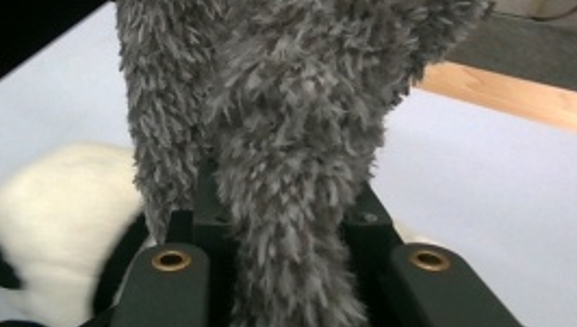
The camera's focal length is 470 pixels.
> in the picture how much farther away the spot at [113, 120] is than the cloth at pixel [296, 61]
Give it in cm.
35.9
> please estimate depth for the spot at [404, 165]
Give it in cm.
36.8
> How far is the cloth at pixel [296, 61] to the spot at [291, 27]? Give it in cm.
0.7
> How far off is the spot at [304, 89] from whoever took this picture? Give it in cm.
8.1
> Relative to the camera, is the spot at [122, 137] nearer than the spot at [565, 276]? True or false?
False.
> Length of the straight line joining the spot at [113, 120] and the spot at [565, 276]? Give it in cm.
37.8
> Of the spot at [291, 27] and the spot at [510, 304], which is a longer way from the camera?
spot at [510, 304]
